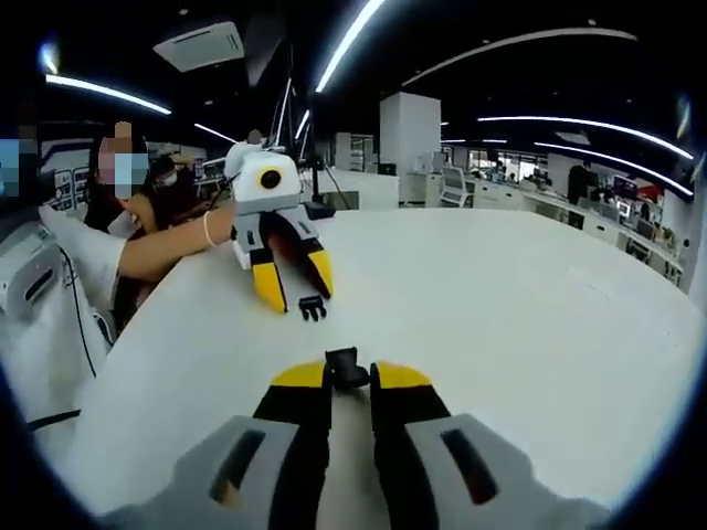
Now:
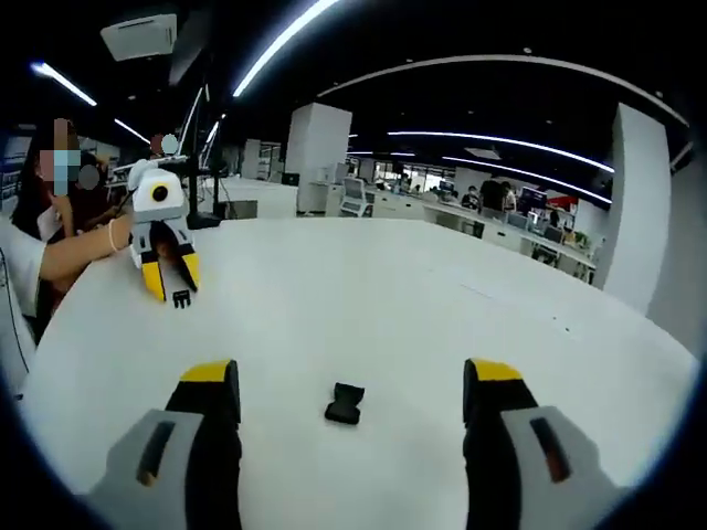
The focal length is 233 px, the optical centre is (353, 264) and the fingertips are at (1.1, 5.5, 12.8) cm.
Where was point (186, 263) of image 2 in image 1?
[314, 263]
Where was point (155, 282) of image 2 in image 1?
[271, 288]
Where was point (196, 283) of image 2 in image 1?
[329, 288]
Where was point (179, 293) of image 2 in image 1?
[307, 299]
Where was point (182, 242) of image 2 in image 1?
[305, 236]
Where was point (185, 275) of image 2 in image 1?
[312, 278]
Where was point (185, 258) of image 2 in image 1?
[312, 257]
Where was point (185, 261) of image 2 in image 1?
[312, 260]
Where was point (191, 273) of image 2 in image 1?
[322, 275]
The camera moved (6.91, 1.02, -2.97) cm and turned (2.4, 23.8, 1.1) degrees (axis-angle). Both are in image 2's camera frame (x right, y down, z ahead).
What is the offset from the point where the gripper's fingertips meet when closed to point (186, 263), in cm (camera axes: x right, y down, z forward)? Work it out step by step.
In image 1: (314, 263)
Lens distortion: too large to triangulate
Depth by eye ≈ 22.1 cm
Right of the camera ≈ -19.5 cm
Down from the camera ≈ -0.1 cm
Offset = (right, down, depth) - fingertips = (-19.5, -0.1, 22.1) - (1.1, 5.5, 12.8) = (-20.6, -5.6, 9.3) cm
Between the fingers? no
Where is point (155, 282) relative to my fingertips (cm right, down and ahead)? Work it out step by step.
In image 1: (271, 288)
Lens distortion: too large to triangulate
Depth by eye ≈ 18.6 cm
Right of the camera ≈ -21.7 cm
Down from the camera ≈ 2.0 cm
Offset = (right, down, depth) - fingertips = (-21.7, 2.0, 18.6) - (1.1, 5.5, 12.8) = (-22.8, -3.5, 5.8) cm
Between the fingers? no
